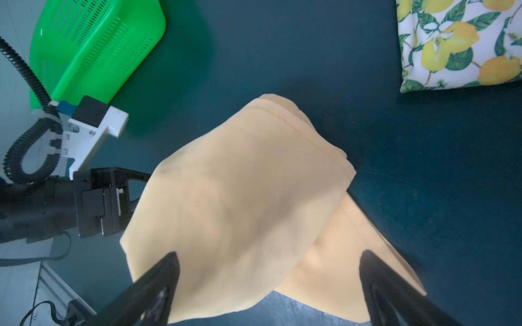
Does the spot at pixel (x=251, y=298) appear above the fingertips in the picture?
no
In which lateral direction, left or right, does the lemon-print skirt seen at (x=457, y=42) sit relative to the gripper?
right
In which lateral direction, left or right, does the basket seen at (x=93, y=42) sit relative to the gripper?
left
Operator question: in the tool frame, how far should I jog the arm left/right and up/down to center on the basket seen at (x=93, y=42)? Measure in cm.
28.9 cm to the left and 11.2 cm up
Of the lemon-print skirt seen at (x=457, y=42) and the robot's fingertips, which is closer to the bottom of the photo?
the robot's fingertips
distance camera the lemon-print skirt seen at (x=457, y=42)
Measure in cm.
about 14.9 cm
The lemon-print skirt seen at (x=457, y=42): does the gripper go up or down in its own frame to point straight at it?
up
